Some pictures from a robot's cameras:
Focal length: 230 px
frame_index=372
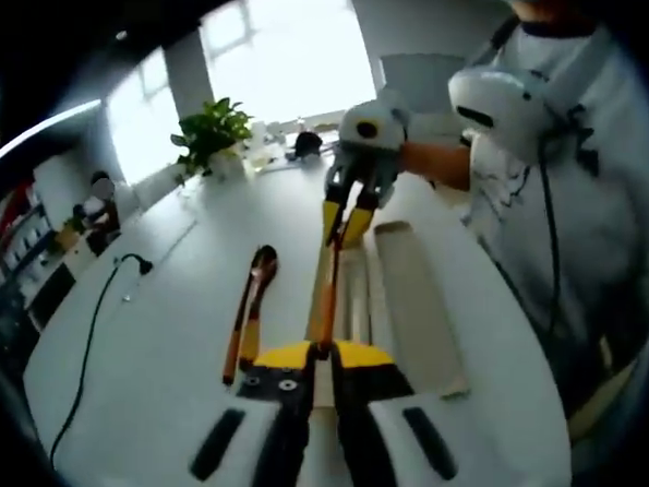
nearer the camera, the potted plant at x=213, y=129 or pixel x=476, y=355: pixel x=476, y=355
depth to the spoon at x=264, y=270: 282 mm
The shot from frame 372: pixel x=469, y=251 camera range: 240 mm
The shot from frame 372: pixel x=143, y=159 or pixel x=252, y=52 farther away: pixel x=143, y=159
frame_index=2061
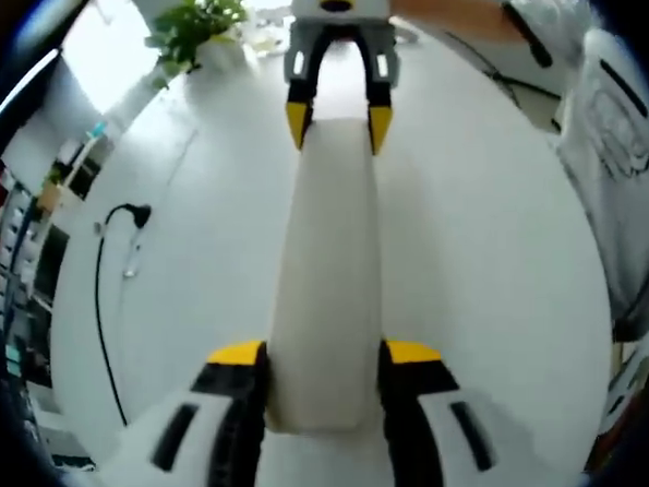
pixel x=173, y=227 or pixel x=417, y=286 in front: pixel x=417, y=286
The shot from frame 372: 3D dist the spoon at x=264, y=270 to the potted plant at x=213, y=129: 798 mm
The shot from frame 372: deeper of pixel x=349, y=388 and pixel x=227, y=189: pixel x=227, y=189
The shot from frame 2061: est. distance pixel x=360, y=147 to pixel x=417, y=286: 110 mm
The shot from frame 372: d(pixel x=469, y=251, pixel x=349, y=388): 246 mm
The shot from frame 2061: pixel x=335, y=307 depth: 103 mm
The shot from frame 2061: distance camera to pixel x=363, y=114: 253 mm
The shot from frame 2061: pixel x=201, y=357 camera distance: 162 mm
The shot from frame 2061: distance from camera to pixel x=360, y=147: 158 mm
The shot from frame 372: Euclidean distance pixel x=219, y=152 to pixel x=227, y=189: 204 mm
